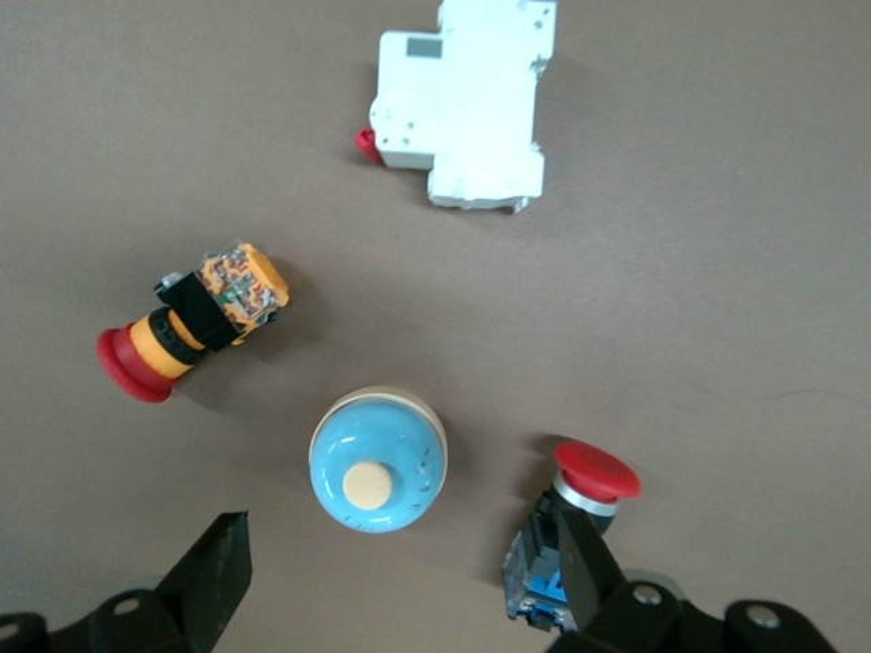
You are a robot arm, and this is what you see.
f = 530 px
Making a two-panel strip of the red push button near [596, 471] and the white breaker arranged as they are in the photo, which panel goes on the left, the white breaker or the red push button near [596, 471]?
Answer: The white breaker.
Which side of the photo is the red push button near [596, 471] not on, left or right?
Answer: Left.
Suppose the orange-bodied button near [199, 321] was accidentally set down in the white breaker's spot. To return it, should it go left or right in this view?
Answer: Left.
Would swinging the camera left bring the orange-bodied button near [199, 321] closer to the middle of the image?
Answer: Yes.
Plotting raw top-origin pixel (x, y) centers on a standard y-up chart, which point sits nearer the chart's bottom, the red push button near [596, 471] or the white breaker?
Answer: The white breaker.
